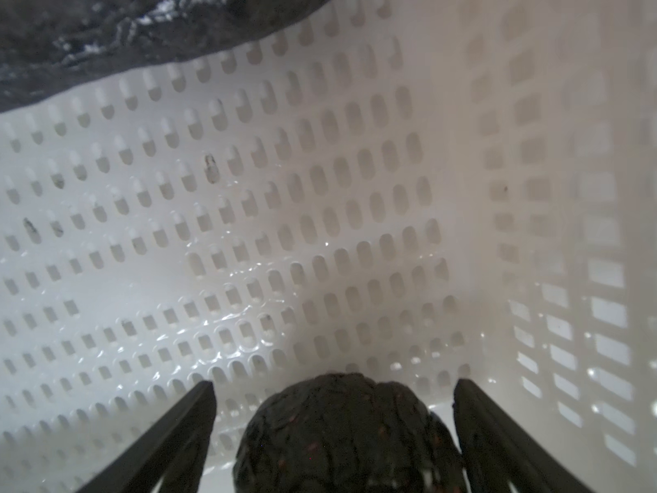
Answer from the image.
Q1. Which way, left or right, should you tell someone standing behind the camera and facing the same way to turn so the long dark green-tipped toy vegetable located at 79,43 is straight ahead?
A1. Left.

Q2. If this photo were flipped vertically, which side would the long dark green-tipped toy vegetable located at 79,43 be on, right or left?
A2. Left.

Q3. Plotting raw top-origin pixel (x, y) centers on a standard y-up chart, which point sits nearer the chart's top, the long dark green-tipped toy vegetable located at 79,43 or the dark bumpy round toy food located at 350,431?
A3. The dark bumpy round toy food.

